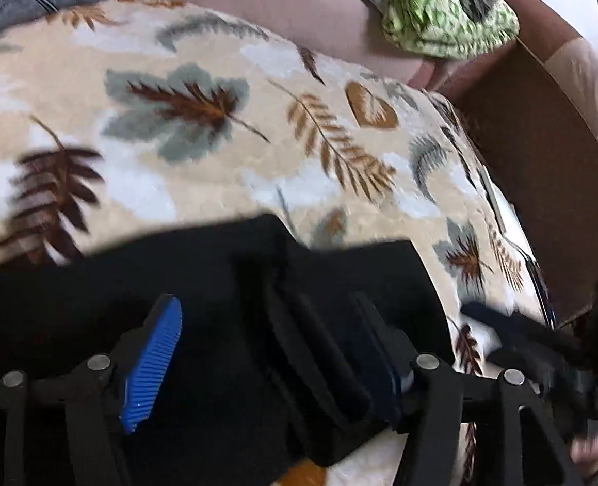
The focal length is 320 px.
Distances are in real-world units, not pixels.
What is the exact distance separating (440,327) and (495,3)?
0.79 meters

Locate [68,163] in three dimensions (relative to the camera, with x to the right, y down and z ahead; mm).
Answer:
(-145, -48, 158)

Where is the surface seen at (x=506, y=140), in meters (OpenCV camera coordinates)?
(0.586, -0.265, 0.710)

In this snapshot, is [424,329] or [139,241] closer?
[139,241]

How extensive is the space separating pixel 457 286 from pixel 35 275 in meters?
0.40

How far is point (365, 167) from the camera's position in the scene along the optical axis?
0.35 meters

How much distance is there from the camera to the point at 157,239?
0.509ft

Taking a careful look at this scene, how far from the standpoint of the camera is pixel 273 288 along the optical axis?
0.17 metres

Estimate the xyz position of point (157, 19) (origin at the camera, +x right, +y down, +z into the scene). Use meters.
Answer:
(-0.168, -0.275, 0.291)

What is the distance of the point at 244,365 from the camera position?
15.0cm

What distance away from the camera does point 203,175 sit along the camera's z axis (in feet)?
0.71

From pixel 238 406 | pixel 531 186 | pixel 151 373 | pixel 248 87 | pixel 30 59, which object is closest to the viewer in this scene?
pixel 151 373

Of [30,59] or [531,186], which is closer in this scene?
[30,59]

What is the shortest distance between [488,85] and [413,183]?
649mm

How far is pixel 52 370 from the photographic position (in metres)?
0.10

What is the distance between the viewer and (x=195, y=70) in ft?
0.90

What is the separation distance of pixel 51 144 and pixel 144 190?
7.5 centimetres

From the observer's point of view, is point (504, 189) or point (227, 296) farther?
point (504, 189)

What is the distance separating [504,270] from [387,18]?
511 mm

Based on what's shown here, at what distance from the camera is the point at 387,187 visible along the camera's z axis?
35.1 centimetres

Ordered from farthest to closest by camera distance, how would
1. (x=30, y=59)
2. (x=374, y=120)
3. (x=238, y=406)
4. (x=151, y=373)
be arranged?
(x=374, y=120)
(x=30, y=59)
(x=238, y=406)
(x=151, y=373)

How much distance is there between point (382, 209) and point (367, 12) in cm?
44.3

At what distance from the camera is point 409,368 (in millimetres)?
80
